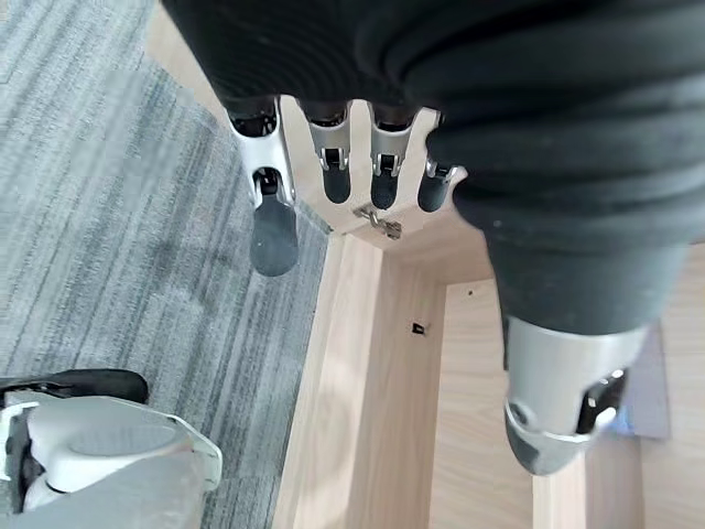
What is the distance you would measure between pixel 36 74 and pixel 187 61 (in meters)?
0.197

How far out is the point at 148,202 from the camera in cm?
53.0

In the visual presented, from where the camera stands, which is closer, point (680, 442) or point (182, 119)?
point (680, 442)

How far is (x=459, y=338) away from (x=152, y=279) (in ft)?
2.004

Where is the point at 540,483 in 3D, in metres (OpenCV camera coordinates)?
(0.166, 0.185, 0.319)

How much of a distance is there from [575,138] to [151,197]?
611 mm

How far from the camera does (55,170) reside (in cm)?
46.3

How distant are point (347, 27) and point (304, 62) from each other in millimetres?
16

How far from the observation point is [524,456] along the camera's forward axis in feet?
0.280

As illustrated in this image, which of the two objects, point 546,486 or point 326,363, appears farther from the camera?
point 326,363

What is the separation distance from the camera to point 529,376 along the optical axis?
74mm

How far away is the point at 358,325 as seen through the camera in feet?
2.150

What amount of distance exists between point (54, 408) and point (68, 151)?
1.149ft

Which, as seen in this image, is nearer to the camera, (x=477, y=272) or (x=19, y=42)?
(x=19, y=42)

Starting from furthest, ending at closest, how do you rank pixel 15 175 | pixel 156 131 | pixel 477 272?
pixel 477 272
pixel 156 131
pixel 15 175

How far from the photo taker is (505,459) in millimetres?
630

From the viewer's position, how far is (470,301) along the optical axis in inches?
31.08

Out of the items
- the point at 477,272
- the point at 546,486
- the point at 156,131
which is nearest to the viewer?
the point at 546,486

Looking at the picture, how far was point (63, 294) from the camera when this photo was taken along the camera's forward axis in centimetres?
45.1

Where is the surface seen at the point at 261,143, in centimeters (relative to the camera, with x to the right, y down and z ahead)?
(-3.2, -4.5, 11.1)

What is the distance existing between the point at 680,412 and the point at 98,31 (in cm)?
102.6

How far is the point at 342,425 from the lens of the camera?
59.9 centimetres

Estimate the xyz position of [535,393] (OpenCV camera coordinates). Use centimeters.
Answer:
(3.8, 2.4, 7.4)
